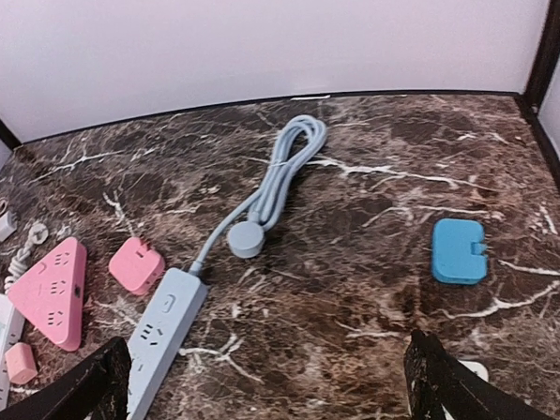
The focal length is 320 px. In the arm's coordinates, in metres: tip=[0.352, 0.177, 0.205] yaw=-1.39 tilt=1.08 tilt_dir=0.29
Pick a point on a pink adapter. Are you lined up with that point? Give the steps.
Pink adapter: pixel (136, 265)
Going straight down, the gripper lands at: (316, 381)
Gap right in the picture ≈ -0.198 m
Gap up in the picture ≈ 0.126 m
Picture right, in the arm's axes = (cos(yaw), sin(yaw)) = (cos(-1.39), sin(-1.39)) = (0.180, -0.984)
Picture up, in the arm's axes = (-sin(yaw), cos(yaw)) = (0.984, 0.180)
Move = gap right · picture right + gap up · picture up = -0.198 · (0.180, -0.984) + 0.126 · (0.984, 0.180) = (0.088, 0.218) m
Target = tip + move = (0.352, 0.177) + (0.088, 0.218) = (0.440, 0.395) m
Distance to move = √(0.088² + 0.218²) = 0.235 m
Lined up (within 0.02 m)? 0.235 ≥ 0.02, so no
